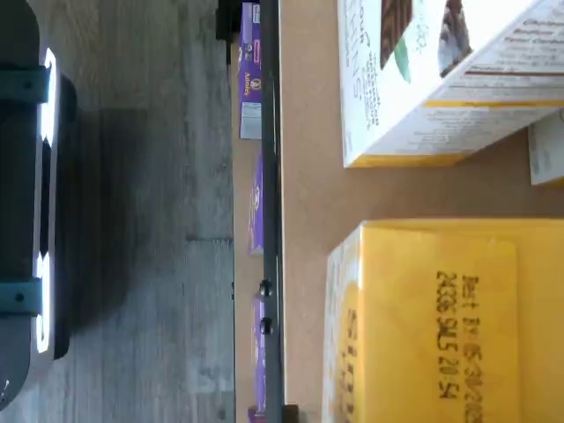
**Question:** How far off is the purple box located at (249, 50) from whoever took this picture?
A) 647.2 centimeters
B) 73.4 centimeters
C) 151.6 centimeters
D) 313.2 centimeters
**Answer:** B)

